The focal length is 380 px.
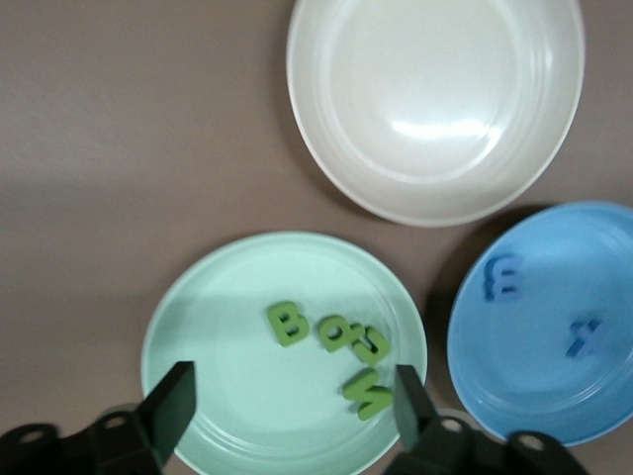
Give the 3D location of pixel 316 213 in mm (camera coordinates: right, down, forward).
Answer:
(-2, -20, 274)

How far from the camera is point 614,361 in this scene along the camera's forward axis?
1.054ft

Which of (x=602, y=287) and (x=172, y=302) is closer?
(x=172, y=302)

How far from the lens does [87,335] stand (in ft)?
0.886

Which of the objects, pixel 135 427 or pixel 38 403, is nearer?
pixel 135 427

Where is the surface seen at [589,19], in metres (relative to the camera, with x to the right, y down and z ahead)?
(0.193, -0.159, 0.272)

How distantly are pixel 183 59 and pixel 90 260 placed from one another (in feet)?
0.487

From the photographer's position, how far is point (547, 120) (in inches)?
10.11

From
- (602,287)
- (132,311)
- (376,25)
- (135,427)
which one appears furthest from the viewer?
(602,287)

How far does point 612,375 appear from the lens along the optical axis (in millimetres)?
322

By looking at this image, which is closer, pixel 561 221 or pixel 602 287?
pixel 561 221

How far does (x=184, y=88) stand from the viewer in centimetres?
24.9

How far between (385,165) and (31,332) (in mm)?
272

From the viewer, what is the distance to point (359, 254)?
259mm

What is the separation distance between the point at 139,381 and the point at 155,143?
0.172 metres

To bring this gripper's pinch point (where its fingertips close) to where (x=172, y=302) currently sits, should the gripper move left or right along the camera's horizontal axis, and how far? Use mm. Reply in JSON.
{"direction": "left", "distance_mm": 87}

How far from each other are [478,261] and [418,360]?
82 mm

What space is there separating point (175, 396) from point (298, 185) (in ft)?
0.557

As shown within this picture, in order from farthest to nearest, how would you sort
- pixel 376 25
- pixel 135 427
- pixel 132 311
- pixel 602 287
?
pixel 602 287, pixel 132 311, pixel 376 25, pixel 135 427

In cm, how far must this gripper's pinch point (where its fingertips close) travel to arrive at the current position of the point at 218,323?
12.5

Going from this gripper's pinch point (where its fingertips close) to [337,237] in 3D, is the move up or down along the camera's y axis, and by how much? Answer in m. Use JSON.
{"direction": "up", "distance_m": 0.066}

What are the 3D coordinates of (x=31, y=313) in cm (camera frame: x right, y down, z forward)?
(-19.9, 4.9, 26.3)

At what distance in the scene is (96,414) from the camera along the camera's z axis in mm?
281

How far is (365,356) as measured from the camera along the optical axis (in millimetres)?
283

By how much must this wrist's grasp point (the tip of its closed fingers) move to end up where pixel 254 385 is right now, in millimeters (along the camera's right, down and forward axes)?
(-38, 45, 122)

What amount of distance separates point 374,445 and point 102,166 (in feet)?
0.918

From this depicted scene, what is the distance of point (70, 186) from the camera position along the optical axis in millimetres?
251
